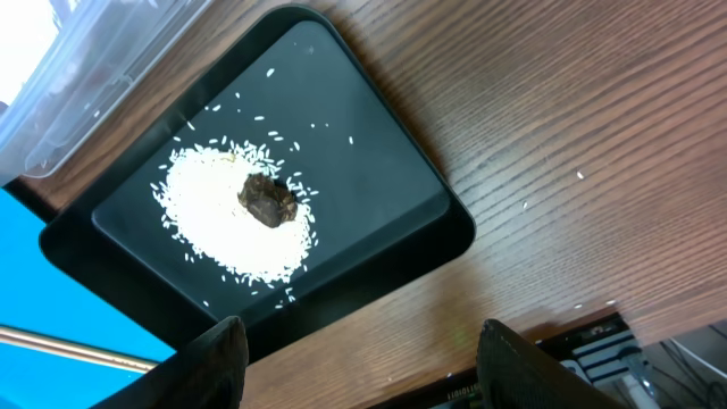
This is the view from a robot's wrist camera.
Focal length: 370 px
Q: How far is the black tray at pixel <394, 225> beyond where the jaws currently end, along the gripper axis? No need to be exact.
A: 18 centimeters.
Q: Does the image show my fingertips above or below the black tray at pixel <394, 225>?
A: Below.
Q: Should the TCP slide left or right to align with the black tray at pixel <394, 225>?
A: Right.
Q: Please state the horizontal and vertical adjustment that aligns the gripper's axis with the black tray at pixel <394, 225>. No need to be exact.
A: Right 3 centimeters; down 6 centimeters.
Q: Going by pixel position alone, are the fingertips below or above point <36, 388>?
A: Above.
